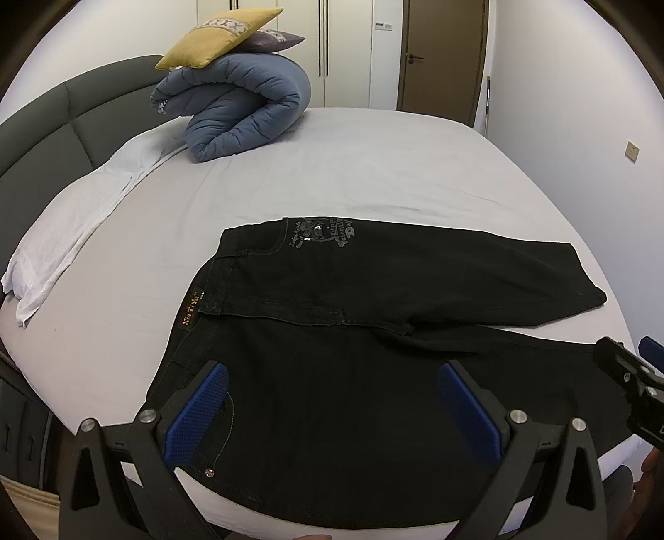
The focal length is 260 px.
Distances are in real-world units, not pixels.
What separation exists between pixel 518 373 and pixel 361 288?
0.789ft

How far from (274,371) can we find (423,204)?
433 millimetres

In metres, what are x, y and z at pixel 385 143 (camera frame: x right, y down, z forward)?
(0.177, -0.478, 0.756)

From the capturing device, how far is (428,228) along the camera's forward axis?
0.410 meters

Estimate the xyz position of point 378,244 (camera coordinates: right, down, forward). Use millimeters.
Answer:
(69, -60, 384)

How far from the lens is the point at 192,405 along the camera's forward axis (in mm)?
74

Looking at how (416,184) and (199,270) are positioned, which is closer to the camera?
(199,270)

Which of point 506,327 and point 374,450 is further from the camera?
point 506,327

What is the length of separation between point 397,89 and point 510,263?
8.079 ft

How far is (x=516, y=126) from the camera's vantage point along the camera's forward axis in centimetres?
139.7

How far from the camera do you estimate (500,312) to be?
29.8cm

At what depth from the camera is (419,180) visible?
0.567 metres

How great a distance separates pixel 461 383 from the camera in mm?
91

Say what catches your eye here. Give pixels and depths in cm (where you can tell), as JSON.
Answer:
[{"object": "yellow cushion", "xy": [215, 37]}, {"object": "rolled blue duvet", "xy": [241, 108], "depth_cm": 69.8}, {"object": "dark padded headboard", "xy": [61, 116]}, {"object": "bed", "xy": [374, 166], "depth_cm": 61.9}]

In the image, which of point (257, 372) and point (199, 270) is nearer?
point (257, 372)

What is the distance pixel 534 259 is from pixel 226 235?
0.559 meters

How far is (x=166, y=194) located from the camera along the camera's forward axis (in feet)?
1.928

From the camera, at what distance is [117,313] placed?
0.324 m
